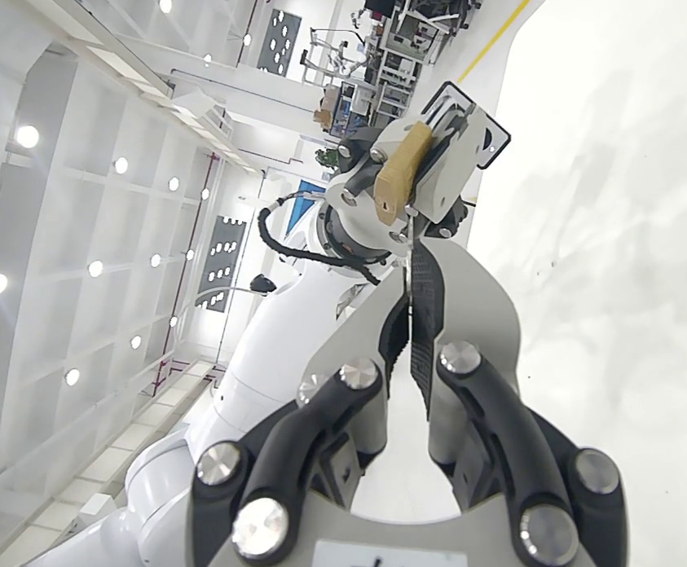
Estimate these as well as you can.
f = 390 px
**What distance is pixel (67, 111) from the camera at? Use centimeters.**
381.7 cm, roughly.

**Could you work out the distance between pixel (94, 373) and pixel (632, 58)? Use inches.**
Looks like 240.8 in.

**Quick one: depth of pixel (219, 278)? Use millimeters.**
Pixel (219, 278) sits about 6783 mm away.

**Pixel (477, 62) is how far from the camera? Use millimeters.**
I'd estimate 3233 mm.

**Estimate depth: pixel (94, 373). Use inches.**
Estimated at 205.3 in.

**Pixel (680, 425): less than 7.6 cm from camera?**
no

